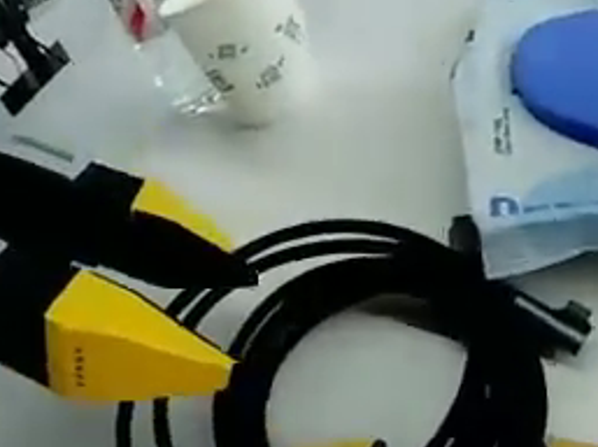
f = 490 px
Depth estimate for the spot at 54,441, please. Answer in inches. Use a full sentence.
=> Measured from the camera, the spot at 54,441 is 8.0 inches away.
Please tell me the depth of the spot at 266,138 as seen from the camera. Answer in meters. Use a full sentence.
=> From where the picture was taken, the spot at 266,138 is about 0.276 meters away.
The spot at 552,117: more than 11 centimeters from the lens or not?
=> Yes.
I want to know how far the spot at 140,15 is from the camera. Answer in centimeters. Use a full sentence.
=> In camera coordinates, the spot at 140,15 has a depth of 26.9 centimeters.
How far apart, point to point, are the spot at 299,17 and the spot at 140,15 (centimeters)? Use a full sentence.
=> The estimated distance from the spot at 140,15 to the spot at 299,17 is 10.0 centimeters.
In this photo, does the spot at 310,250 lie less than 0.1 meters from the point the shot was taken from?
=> No.
